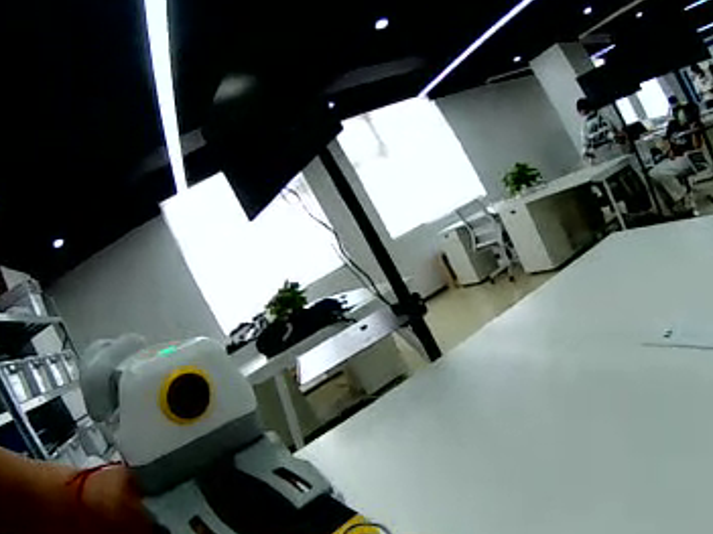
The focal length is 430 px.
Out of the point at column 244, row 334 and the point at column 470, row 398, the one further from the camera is the point at column 244, row 334.
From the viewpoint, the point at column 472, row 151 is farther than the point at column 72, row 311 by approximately 5 ft.
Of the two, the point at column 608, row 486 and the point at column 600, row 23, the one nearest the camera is the point at column 608, row 486.
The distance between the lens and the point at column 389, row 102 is 18 ft.
